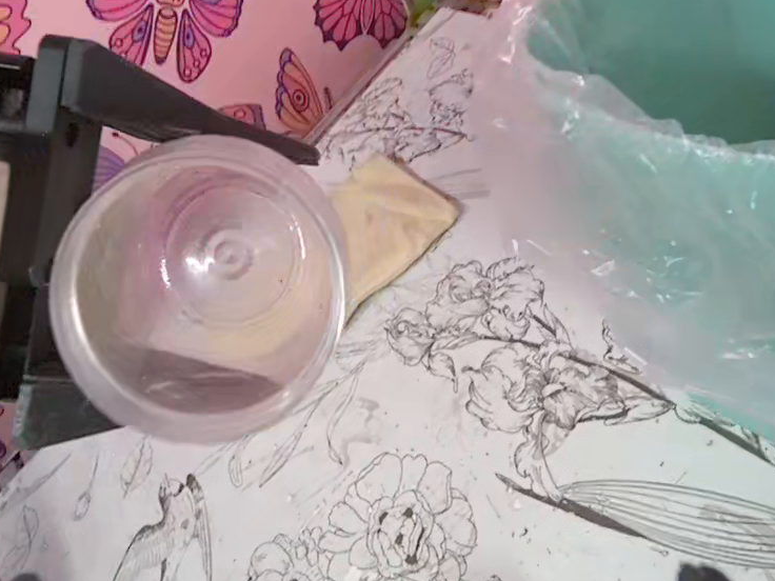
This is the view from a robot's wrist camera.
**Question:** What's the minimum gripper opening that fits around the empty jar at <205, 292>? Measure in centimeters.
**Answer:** I'd say 6.7 cm.

